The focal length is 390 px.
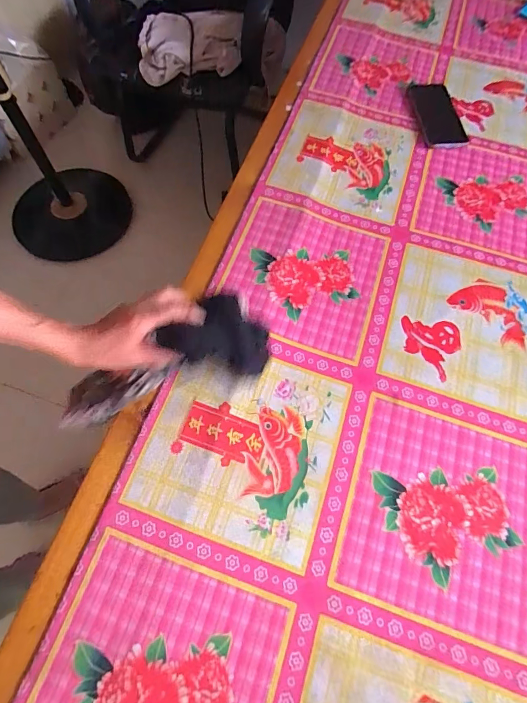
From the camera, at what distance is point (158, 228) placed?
4.680 feet

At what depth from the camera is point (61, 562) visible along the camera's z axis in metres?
0.429

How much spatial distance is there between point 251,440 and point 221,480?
0.058 m

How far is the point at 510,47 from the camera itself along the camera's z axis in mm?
823

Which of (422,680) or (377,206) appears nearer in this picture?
(422,680)

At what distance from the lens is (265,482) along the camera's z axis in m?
0.465

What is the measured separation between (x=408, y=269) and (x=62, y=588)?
1.989ft

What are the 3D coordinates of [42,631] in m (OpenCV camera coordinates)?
(-0.227, 0.287, 0.401)

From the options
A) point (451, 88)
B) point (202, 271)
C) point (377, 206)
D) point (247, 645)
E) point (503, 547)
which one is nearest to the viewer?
point (247, 645)

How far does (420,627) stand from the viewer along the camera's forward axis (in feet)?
1.389

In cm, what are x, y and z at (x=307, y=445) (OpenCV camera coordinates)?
(5.4, 11.7, 48.7)

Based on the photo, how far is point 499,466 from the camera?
49.0 cm

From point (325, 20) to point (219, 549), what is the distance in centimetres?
104.8

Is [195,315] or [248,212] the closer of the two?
[195,315]

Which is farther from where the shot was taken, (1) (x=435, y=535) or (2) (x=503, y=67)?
(2) (x=503, y=67)

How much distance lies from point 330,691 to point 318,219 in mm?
593

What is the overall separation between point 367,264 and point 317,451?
0.295 m

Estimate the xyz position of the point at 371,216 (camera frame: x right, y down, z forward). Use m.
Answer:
(0.179, -0.226, 0.637)

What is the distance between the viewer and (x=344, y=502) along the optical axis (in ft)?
1.522

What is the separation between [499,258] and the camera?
2.009 ft

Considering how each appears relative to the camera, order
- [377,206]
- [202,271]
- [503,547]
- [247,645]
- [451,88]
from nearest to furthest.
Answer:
[247,645] → [503,547] → [202,271] → [377,206] → [451,88]

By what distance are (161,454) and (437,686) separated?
0.369 metres

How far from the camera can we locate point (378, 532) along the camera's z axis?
45.2 cm
